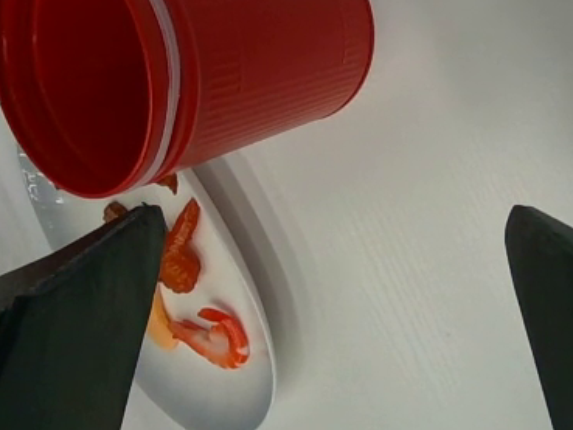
Input: To get my fingers lined up with the red cup near [152, 53], which way and how far do I move sideways? Tell me briefly.
Output: It comes to 60 mm to the left.
Input: Compared with the jaws, is the white oval plate near [221, 404] on the left or the right? Tell me briefly.
Output: From what I can see, left.
Input: Fingertips to the shrimp near [221, 342], what's the distance? Tell me briefly.
Output: About 326 mm.
